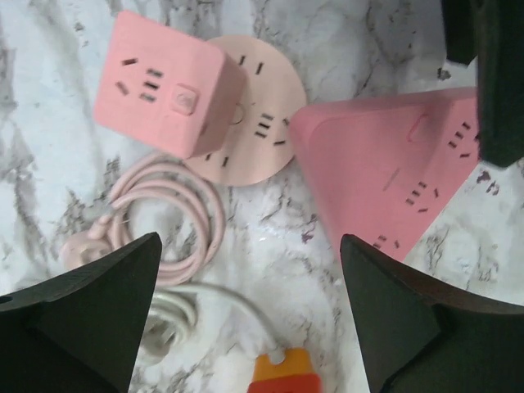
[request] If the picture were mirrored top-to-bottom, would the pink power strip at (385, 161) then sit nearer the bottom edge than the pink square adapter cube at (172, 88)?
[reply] no
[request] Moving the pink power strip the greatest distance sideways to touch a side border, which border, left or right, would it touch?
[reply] left
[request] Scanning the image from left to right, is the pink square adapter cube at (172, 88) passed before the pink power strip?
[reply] yes
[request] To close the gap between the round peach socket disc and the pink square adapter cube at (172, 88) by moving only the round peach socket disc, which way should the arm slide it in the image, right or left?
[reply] left
